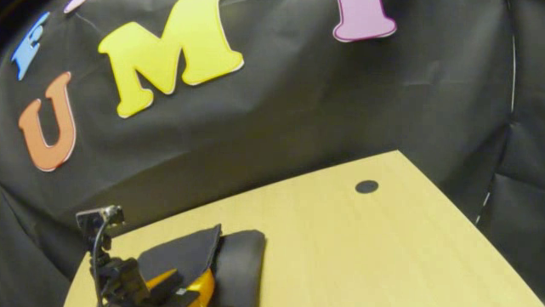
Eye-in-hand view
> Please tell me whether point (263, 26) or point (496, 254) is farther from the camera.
Point (263, 26)
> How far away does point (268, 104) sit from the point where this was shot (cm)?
63cm
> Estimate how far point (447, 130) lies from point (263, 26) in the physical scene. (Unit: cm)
56cm
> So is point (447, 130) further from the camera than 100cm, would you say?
No
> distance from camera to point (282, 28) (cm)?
56cm
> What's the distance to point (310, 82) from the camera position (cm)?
61cm
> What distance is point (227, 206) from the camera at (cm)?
69cm
